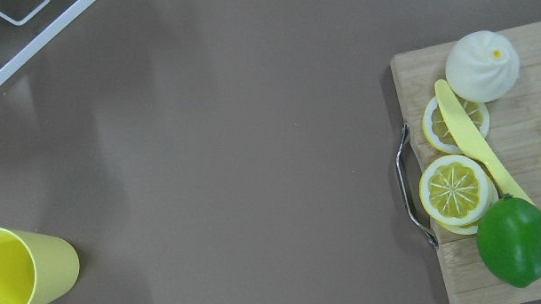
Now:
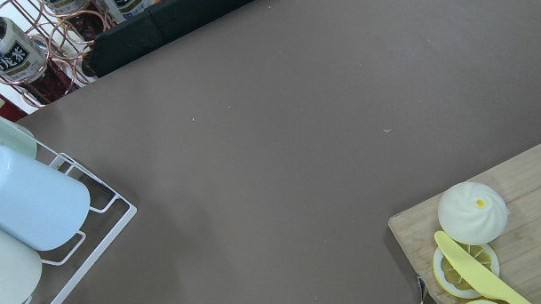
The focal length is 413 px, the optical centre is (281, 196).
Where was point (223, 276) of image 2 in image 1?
[201, 78]
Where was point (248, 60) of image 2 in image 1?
out of view
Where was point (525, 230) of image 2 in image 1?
[526, 100]
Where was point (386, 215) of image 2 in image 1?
[392, 52]
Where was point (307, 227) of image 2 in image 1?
[304, 46]
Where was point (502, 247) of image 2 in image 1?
[497, 111]
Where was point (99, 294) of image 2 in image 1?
[61, 69]
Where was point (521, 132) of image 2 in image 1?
out of view
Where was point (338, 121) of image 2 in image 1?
out of view
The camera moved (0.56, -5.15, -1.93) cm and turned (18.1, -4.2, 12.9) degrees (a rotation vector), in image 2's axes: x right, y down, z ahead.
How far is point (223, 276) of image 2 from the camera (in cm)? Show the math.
Match in image 1: (201, 78)
Lens distortion: small
Corrected for the turn = (201, 78) rotated by (-18.1, 4.2, -12.9) degrees = (225, 228)
Parallax in y = 228 - 276 = -48 px
Pixels from centre = 228 - 196 = 32 px
Depth = (focal length × move down - pixels from centre × move ahead) / parallax = (413 × (-5.15) - 32 × (-1.93)) / (-48) = (-2126.95 - (-61.76)) / (-48) = -2065.19 / (-48) = 43.0 cm
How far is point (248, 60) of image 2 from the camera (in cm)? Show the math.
Match in image 1: out of view, so can't triangulate
Estimated depth ≈ 52.8 cm
